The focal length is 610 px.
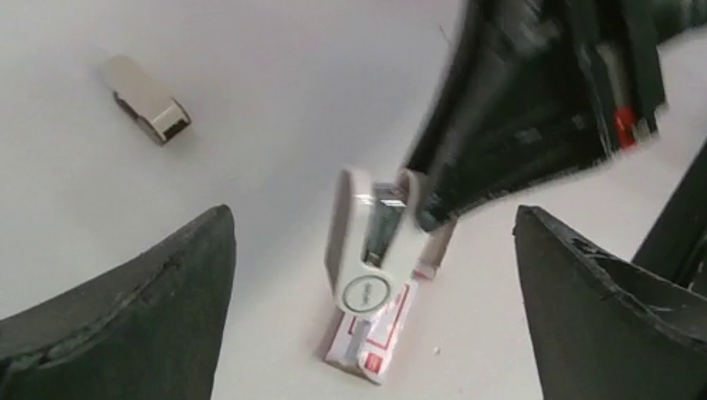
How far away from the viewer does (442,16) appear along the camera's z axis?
0.504 meters

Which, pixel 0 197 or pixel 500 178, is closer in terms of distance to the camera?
pixel 500 178

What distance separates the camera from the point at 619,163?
17.96 inches

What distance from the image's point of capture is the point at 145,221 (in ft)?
1.378

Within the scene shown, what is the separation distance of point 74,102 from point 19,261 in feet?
0.397

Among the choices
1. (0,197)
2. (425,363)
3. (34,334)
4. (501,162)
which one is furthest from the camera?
(0,197)

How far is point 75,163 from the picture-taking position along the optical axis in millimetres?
434

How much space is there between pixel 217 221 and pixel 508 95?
126 millimetres

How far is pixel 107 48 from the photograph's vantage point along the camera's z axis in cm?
47.4

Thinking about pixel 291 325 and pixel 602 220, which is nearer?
pixel 291 325

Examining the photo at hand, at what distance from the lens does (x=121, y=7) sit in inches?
19.30

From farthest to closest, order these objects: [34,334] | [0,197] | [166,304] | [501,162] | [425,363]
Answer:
[0,197]
[425,363]
[501,162]
[166,304]
[34,334]

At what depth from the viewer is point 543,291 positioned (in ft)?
0.413

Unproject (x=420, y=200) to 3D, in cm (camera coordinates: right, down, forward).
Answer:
(2.8, 0.0, 24.9)

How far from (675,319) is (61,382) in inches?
2.97

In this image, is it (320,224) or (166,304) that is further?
(320,224)

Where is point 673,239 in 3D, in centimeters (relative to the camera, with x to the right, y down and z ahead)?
(23.2, 2.8, 43.4)

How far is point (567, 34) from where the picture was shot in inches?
7.98

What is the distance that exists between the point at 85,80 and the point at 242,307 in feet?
0.699

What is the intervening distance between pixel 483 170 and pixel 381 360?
17.7 cm

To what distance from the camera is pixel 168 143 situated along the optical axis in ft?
1.455

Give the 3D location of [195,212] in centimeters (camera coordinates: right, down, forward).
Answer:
(-10.7, 0.8, 42.4)
